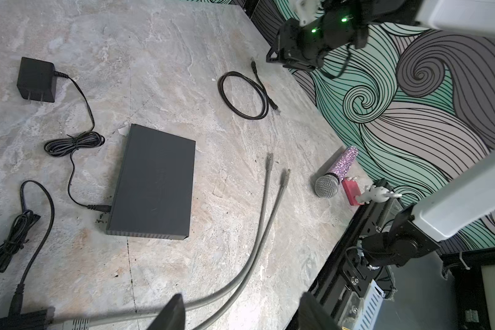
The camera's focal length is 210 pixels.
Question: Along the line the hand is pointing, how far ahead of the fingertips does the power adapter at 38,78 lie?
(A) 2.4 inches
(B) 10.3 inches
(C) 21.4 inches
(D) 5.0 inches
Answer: B

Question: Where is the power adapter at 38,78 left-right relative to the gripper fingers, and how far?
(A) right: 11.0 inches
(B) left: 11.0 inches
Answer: B

